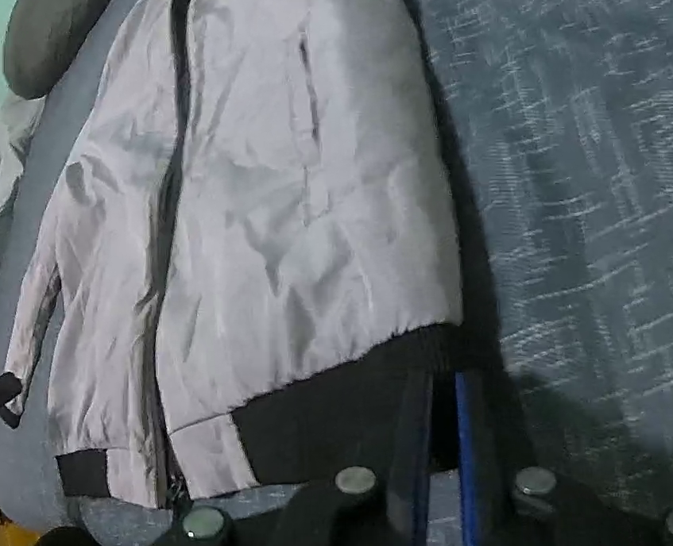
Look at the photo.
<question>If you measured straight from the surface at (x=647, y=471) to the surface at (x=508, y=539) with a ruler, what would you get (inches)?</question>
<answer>2.6</answer>
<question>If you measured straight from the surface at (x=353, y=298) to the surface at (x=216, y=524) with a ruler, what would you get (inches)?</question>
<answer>4.6</answer>
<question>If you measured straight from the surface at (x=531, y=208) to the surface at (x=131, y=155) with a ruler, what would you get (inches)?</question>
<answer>16.3</answer>
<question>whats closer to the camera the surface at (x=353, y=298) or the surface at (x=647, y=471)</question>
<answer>surface at (x=647, y=471)</answer>
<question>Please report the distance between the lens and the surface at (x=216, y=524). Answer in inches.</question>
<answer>2.8</answer>
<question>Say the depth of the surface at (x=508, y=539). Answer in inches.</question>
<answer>2.5</answer>
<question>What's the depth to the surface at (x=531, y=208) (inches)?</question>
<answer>5.6</answer>
